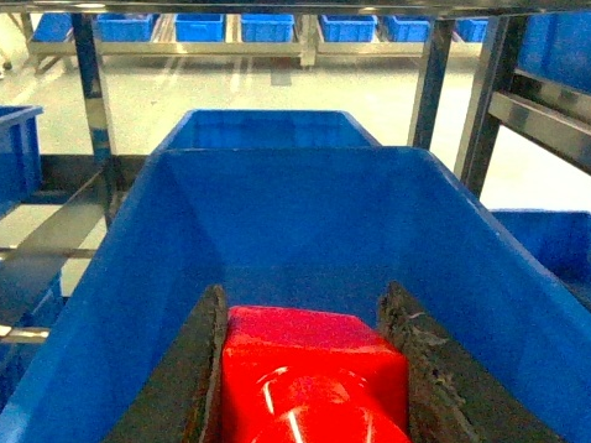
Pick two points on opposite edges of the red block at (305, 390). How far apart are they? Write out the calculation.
Physical size ~ 3.1 cm
Opposite edges: (223, 390), (407, 390)
Size in the image = 407 - 223 = 184 px
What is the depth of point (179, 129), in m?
0.879
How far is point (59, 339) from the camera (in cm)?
29.2
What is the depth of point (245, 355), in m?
0.079
